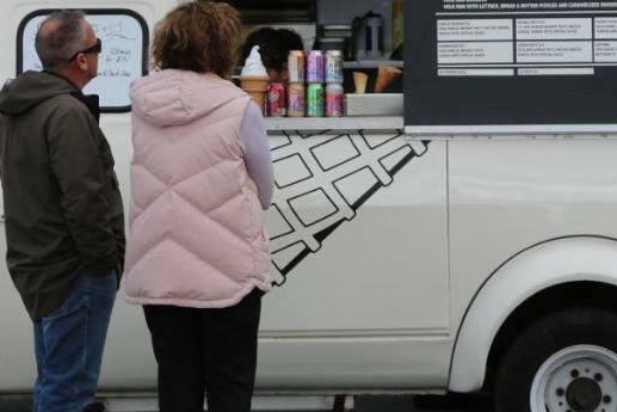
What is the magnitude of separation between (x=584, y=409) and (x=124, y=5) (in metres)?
2.40

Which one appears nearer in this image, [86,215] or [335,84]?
[86,215]

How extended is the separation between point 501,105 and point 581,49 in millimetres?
384

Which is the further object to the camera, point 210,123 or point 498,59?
point 498,59

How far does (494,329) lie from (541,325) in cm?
19

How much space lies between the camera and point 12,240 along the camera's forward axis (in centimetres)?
688

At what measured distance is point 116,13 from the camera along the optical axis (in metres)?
7.95

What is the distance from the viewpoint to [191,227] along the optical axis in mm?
6555

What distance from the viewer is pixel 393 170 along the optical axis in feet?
25.7

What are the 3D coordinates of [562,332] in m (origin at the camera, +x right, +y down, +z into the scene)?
(0.99, 0.49, 7.88)

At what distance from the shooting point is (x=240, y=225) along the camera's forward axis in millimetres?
6576

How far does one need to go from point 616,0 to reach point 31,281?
8.51ft

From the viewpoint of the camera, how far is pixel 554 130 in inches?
308

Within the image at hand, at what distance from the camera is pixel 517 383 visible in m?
7.89

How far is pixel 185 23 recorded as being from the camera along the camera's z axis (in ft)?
21.9

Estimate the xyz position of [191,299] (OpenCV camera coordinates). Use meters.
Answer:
(-0.38, 0.30, 6.56)

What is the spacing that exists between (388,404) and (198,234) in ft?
11.7

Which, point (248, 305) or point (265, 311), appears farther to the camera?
point (265, 311)

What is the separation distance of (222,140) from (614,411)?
2.27 meters

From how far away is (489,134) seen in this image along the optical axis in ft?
25.7

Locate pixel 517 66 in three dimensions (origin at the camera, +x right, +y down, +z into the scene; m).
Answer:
(0.81, -0.54, 7.83)
